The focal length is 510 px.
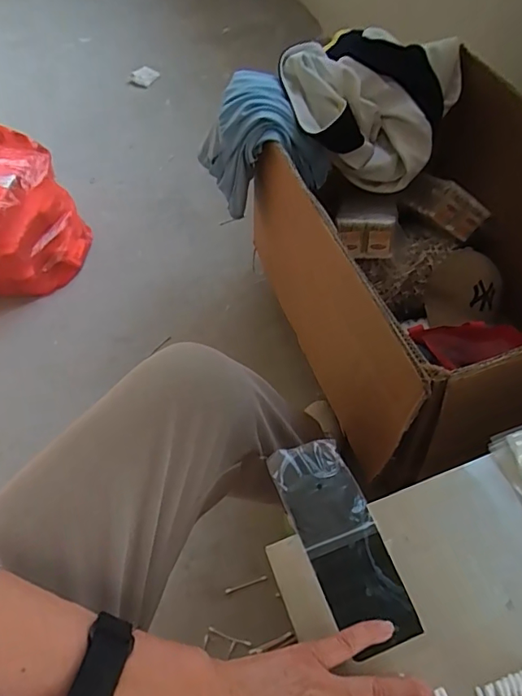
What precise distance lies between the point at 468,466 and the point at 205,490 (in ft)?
0.783

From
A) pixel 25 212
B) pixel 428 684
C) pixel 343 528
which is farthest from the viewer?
pixel 25 212

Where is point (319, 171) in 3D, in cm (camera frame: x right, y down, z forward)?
(10.5, -31.8, 91.0)

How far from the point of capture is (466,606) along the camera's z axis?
39.3 cm

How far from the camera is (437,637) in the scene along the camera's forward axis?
0.382m

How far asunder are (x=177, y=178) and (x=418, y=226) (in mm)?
681

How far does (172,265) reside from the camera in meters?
1.248

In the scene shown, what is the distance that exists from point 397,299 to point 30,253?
803mm

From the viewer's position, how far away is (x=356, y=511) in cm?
43.1

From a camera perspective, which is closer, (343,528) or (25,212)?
(343,528)

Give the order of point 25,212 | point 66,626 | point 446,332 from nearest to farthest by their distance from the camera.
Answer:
1. point 66,626
2. point 446,332
3. point 25,212

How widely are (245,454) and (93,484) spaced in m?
0.162

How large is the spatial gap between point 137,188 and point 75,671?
129.1cm

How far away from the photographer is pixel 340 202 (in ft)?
3.449

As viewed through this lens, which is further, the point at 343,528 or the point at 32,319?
the point at 32,319

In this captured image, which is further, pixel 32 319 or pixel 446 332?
pixel 32 319

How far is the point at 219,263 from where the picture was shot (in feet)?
4.035

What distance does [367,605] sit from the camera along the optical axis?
394mm

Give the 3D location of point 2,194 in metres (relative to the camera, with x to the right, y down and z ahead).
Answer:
(-0.533, -0.317, 1.044)

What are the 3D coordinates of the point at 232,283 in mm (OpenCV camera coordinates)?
(-67, -154, 1202)

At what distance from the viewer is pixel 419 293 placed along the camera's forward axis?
3.367 feet

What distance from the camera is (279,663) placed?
33.0cm

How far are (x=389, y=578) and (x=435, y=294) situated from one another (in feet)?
2.366
